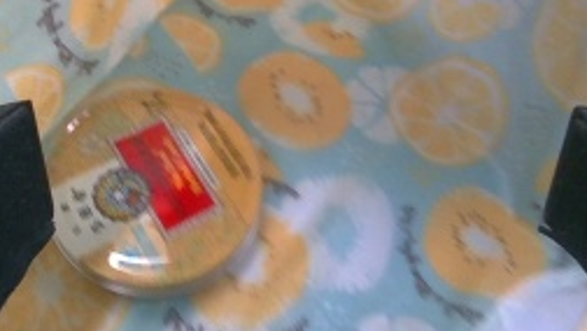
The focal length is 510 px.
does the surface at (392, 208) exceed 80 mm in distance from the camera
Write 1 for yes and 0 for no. 1
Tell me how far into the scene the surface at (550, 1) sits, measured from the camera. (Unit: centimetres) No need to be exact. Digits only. 19
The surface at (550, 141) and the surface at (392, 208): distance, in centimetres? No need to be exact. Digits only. 6
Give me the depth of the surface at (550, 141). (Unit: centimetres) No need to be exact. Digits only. 20
